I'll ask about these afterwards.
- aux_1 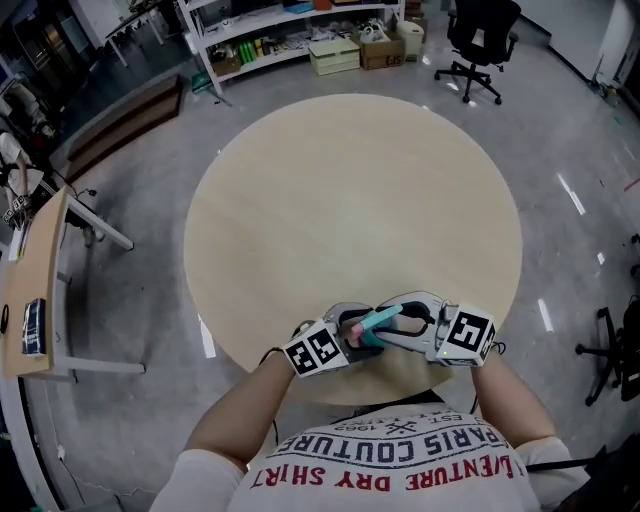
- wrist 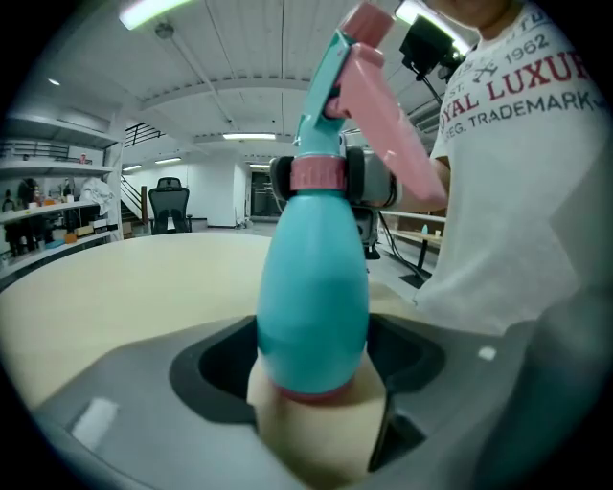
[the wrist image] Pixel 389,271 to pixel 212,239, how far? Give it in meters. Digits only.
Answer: 2.66
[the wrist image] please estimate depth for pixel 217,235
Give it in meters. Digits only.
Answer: 0.55
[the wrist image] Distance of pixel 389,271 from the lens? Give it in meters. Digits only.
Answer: 2.39
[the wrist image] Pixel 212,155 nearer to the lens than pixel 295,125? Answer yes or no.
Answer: No
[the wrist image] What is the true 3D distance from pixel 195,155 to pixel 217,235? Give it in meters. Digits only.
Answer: 5.86
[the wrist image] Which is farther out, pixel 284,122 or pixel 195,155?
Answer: pixel 195,155
